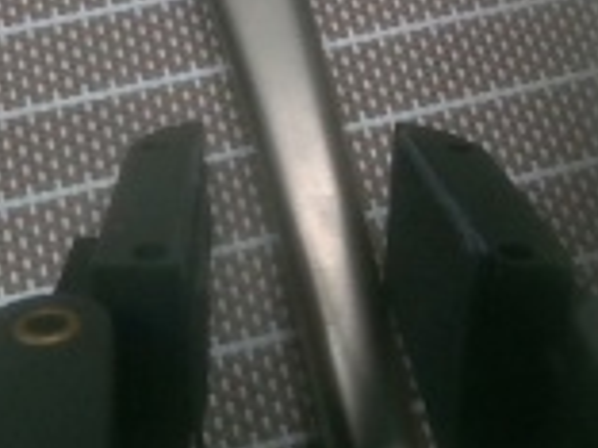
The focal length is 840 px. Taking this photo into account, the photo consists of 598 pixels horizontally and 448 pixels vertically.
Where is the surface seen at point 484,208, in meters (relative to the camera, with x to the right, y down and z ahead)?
(0.017, -0.002, 0.079)

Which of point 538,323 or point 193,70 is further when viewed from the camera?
point 193,70

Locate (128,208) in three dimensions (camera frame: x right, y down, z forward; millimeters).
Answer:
(-16, -2, 79)

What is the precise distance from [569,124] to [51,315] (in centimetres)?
8.0

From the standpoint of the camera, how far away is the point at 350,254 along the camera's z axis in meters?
0.102

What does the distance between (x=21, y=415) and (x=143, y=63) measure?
0.065 meters

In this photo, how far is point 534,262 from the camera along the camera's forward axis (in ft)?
0.239

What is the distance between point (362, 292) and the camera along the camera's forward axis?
99 mm

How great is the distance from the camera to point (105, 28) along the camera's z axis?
11.4 centimetres

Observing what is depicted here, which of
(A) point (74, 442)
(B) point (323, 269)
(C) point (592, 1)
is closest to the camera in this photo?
(A) point (74, 442)

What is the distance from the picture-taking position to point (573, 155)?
120 mm

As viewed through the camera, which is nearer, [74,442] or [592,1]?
[74,442]

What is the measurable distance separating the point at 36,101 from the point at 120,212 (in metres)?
0.041

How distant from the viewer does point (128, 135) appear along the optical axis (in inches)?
4.41

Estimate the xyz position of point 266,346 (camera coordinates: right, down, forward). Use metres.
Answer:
(-0.005, 0.016, 0.109)

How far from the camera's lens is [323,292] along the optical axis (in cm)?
10.4

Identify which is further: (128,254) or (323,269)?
(323,269)

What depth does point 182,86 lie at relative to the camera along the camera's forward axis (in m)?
0.114

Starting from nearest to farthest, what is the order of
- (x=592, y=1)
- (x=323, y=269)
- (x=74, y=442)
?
(x=74, y=442)
(x=323, y=269)
(x=592, y=1)

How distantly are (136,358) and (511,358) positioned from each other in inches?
1.29

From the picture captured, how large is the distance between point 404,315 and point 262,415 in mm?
28

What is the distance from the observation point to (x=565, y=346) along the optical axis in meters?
0.073

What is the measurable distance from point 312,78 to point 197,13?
0.064ft
